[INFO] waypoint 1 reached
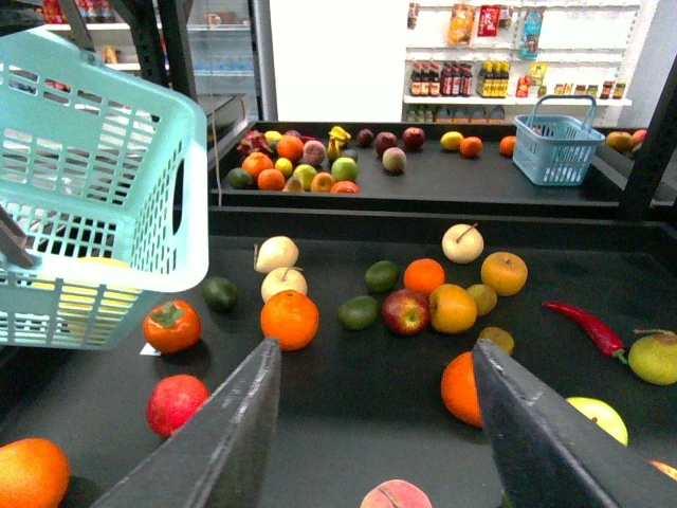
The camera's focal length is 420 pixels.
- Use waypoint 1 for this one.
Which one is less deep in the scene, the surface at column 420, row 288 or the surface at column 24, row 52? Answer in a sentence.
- Out of the surface at column 420, row 288 and the surface at column 24, row 52, closest to the camera is the surface at column 24, row 52.
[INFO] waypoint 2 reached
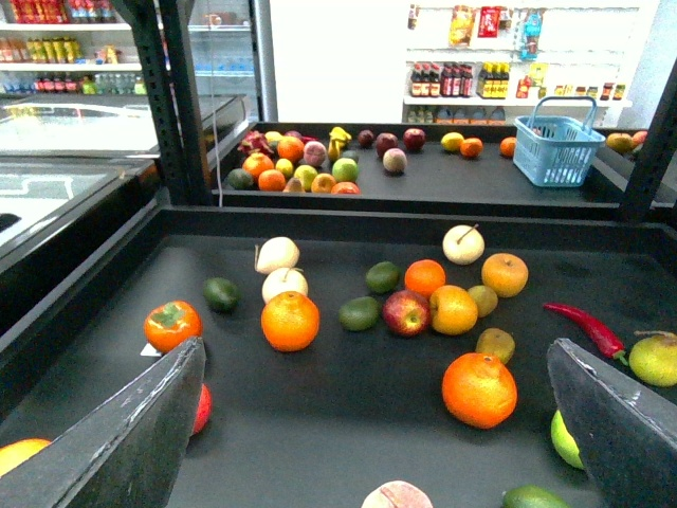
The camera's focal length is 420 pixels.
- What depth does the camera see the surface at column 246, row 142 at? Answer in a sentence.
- The estimated depth of the surface at column 246, row 142 from the camera is 60.0 inches.
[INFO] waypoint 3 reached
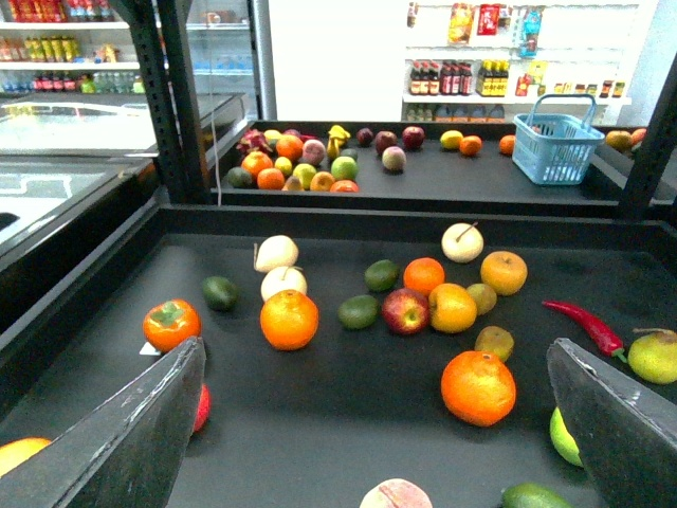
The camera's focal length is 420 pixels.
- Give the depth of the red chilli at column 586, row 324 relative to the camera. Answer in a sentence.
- The red chilli at column 586, row 324 appears at a camera distance of 28.8 inches.
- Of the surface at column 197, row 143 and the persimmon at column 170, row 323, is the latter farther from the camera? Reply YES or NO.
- NO.
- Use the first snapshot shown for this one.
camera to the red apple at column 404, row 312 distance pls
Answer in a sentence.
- Measured from the camera, the red apple at column 404, row 312 is 28.0 inches away.
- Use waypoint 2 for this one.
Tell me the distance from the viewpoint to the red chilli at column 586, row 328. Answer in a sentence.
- Relative to the camera, the red chilli at column 586, row 328 sits at a depth of 28.9 inches.
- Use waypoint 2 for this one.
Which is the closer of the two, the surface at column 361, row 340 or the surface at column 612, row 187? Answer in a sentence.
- Between the surface at column 361, row 340 and the surface at column 612, row 187, the one closer to the camera is the surface at column 361, row 340.
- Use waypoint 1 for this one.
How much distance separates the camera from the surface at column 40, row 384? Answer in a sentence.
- The depth at the surface at column 40, row 384 is 25.6 inches.
